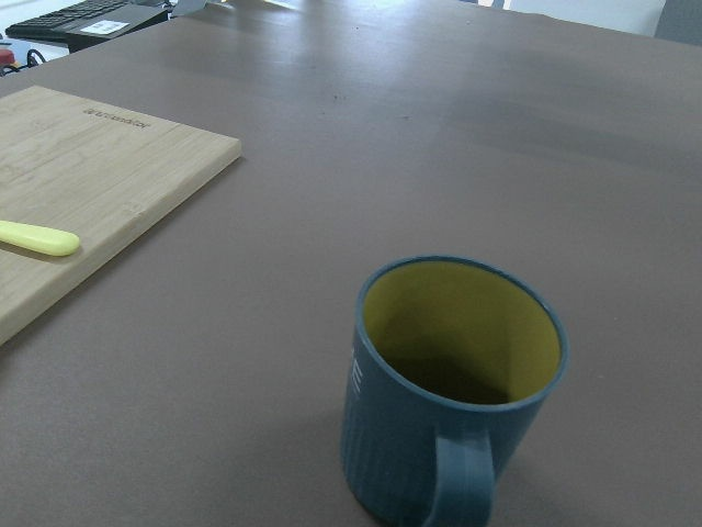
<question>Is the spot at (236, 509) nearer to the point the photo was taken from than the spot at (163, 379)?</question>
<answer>yes</answer>
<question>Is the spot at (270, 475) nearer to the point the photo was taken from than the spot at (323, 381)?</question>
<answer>yes</answer>
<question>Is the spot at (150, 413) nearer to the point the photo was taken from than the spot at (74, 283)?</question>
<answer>yes</answer>
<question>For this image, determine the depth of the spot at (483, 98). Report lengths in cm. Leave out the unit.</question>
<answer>69.2</answer>
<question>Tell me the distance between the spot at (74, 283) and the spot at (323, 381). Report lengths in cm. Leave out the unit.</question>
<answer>17.1</answer>
